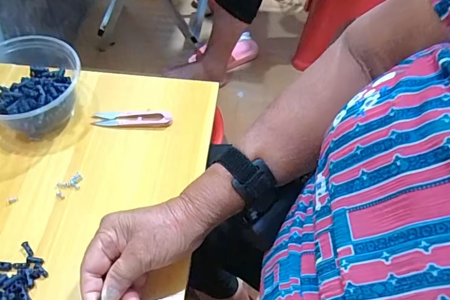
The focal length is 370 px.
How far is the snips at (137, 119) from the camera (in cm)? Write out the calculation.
Endpoints: (92, 119), (172, 119)
Actual size ≈ 10.3 cm
Apparent size = 172 - 92 = 80 px
Depth = focal length * actual size / apparent size = 370 * 10.3 / 80 = 47.6 cm
